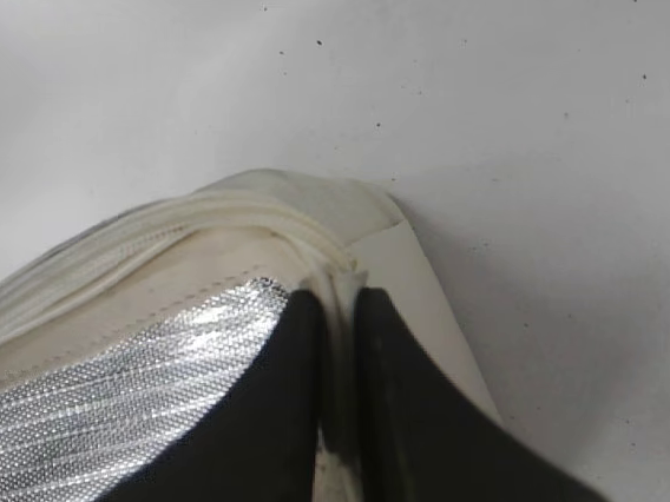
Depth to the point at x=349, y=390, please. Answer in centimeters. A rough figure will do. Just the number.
11

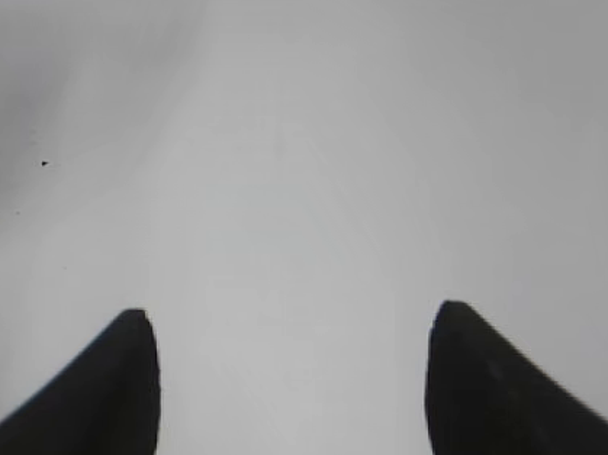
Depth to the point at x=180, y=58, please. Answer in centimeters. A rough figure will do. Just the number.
47

